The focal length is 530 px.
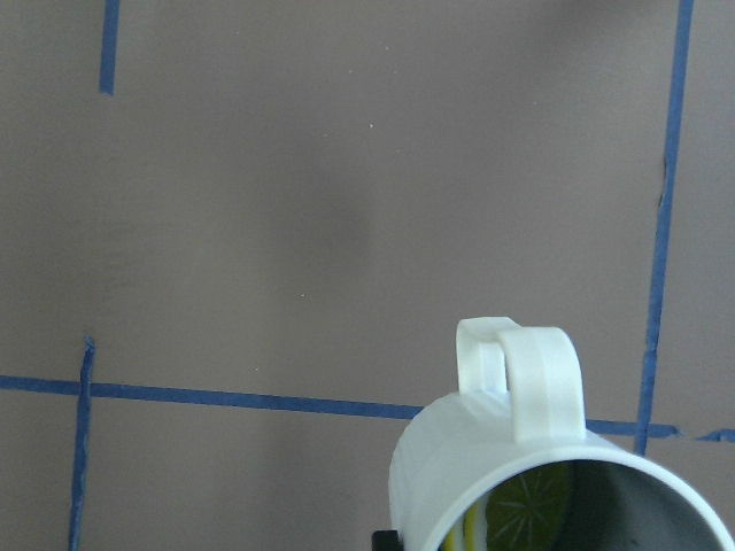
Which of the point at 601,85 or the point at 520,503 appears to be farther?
the point at 601,85

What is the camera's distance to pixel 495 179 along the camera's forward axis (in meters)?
0.378

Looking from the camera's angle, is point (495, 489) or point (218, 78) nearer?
point (495, 489)

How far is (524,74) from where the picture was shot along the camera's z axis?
376 mm

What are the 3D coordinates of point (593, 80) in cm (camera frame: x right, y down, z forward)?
(15.9, -14.0, 37.7)

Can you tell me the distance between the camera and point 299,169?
1.231ft

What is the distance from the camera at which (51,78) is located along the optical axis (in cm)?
36.9

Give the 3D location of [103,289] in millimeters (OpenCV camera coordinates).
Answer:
(-186, 8, 376)

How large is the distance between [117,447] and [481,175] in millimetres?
323

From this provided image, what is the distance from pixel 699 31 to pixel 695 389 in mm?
257

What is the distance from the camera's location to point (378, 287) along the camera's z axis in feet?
1.246

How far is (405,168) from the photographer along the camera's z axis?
377 millimetres

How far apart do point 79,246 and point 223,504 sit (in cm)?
20.9

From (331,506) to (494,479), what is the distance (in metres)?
0.265

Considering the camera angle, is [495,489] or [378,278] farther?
[378,278]

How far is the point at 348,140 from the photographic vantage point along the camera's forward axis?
375 mm

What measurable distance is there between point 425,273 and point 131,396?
0.226 meters

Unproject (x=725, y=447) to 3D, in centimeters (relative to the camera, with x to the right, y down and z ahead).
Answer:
(26.2, 12.4, 39.0)

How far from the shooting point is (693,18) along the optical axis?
0.376m

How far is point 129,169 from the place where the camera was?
1.223ft

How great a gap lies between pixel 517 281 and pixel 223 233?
0.693 feet
